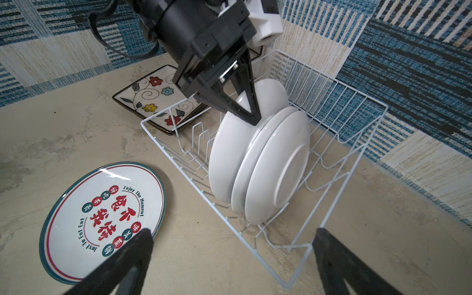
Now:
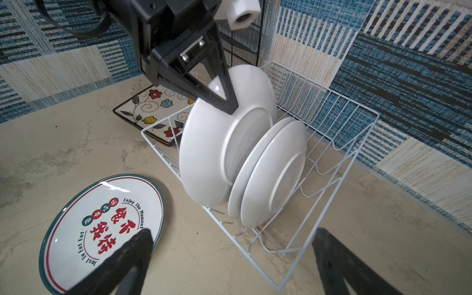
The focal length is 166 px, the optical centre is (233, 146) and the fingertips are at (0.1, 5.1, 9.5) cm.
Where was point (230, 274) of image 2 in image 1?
[230, 263]
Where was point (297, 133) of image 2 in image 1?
[300, 125]
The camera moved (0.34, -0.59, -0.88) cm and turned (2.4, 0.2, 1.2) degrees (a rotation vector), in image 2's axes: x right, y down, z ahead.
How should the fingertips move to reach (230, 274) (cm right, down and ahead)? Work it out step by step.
Match in image 1: (230, 263)
Lens distortion: small
Without the rotation = (230, 263) rotated by (-2.4, -0.2, -1.2) degrees = (232, 274)
Disparity in x = 232 − 230 = 2 px, too small to triangulate
Depth by eye ≈ 29.9 cm
Right of the camera ≈ -0.5 cm
Down from the camera ≈ 21.6 cm
Offset = (right, down, depth) − fingertips = (-0.5, 21.6, 29.9) − (0.1, 5.1, 9.5) = (-0.6, 16.5, 20.4) cm
Between the fingers? no
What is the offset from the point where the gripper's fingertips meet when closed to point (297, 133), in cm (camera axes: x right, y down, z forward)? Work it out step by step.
Match in image 1: (300, 125)
Lens distortion: small
Without the rotation = (300, 125) rotated by (-2.4, -0.2, -1.2) degrees = (299, 131)
Disparity in x = 299 − 297 = 2 px, too small to triangulate
Depth by eye ≈ 28.2 cm
Right of the camera ≈ 11.0 cm
Down from the camera ≈ -2.0 cm
Offset = (right, down, depth) − fingertips = (11.0, -2.0, 28.2) − (0.1, 5.1, 9.5) = (10.9, -7.1, 18.7) cm
Between the fingers? no
